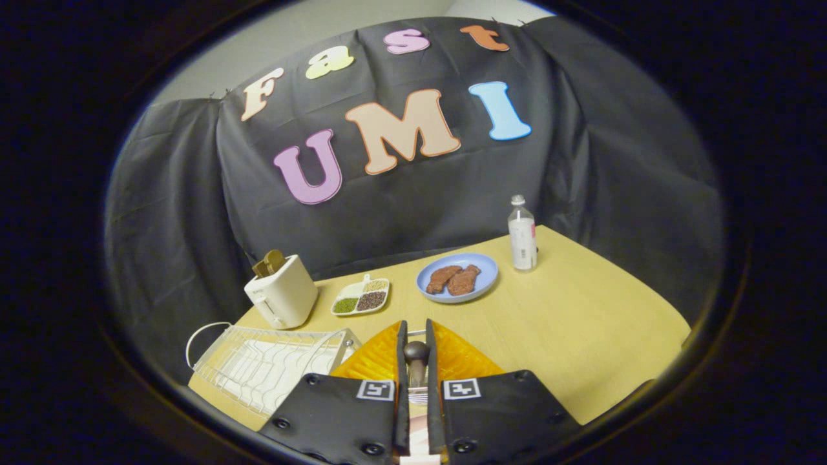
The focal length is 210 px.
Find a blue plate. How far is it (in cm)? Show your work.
Pixel: (481, 260)
Edge pixels: (418, 287), (497, 269)
Apparent size = sqrt((497 - 418)**2 + (287 - 269)**2) = 81 px
Actual size ~ 20.3 cm
Depth = focal length * actual size / apparent size = 210 * 20.3 / 81 = 52.6 cm
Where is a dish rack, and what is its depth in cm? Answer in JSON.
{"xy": [271, 354], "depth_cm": 34.3}
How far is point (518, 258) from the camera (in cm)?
45.0
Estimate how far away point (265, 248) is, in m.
0.87
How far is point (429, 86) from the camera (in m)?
0.61
